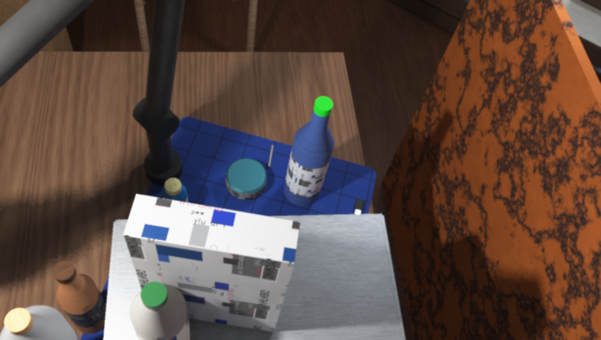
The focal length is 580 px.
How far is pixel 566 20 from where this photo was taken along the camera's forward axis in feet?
3.348

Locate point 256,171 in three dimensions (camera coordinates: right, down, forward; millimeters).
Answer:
(-90, 2, 1200)

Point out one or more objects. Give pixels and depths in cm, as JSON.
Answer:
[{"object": "box", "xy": [215, 258], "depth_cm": 65.7}, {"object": "bottle", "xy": [310, 156], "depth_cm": 105.0}]

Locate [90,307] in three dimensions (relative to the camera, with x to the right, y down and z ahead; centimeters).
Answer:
(-33.6, 22.1, 93.1)

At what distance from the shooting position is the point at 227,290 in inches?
29.24

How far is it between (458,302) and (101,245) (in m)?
0.880

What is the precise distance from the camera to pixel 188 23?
2360 mm

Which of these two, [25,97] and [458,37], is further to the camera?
[458,37]

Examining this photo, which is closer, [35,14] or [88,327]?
[35,14]

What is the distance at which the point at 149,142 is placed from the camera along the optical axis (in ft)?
3.588

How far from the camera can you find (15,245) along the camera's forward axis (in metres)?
1.094

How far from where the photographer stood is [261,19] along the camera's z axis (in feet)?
7.949

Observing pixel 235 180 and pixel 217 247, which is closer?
pixel 217 247

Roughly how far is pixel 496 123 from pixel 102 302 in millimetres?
866

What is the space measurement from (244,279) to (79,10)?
36.5 cm

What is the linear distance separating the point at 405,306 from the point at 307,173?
92.7 cm

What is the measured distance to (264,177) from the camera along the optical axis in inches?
47.03

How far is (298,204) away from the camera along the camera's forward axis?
1.206m
